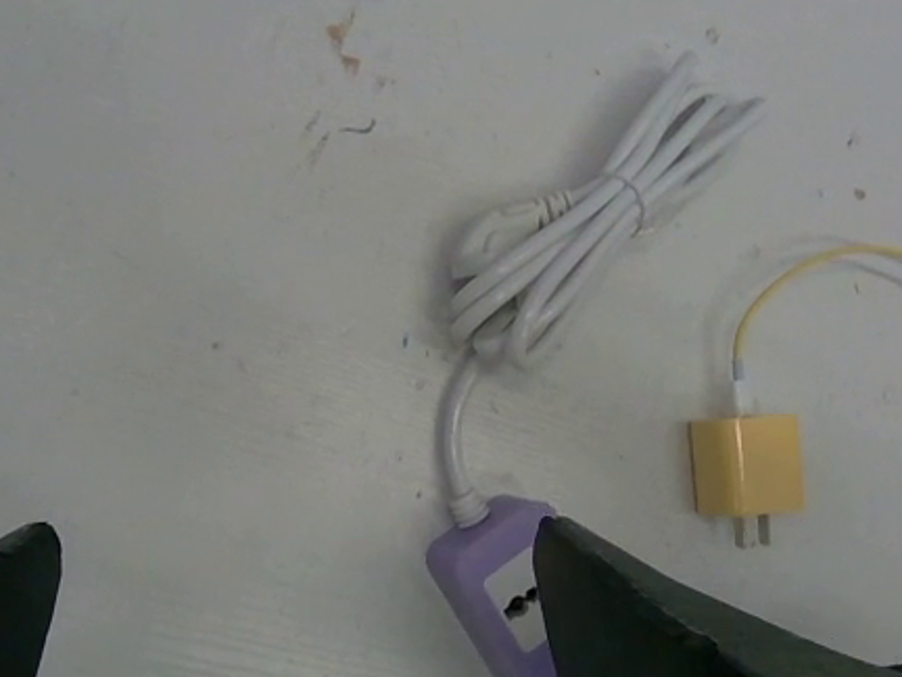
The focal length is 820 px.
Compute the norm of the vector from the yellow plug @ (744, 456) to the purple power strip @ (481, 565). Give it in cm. 12.7 cm
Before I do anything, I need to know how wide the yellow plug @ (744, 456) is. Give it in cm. 4.3 cm
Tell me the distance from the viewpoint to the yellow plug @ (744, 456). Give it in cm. 34.0 cm
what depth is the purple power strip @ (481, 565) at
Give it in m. 0.306 m
